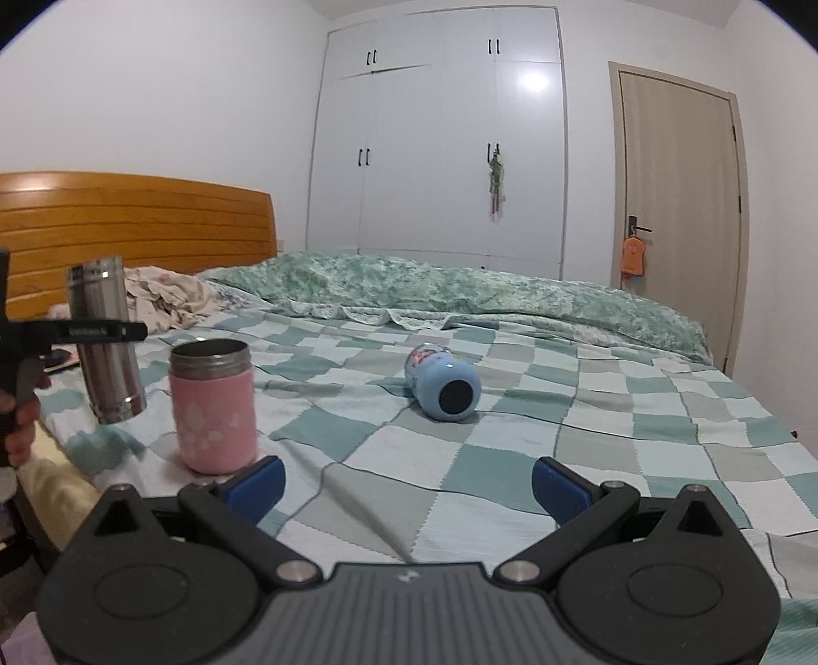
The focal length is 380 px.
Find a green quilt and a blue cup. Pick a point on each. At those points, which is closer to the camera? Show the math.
Green quilt: at (460, 297), depth ≈ 106.9 cm
Blue cup: at (442, 381), depth ≈ 45.6 cm
Comparison: 45.6 < 106.9
Closer to the camera: blue cup
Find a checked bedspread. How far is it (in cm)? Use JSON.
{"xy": [563, 425], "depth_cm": 46.1}
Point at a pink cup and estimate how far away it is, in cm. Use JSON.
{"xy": [213, 404], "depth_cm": 28.8}
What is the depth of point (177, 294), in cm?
101.8
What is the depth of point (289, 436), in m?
0.395
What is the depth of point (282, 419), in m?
0.432
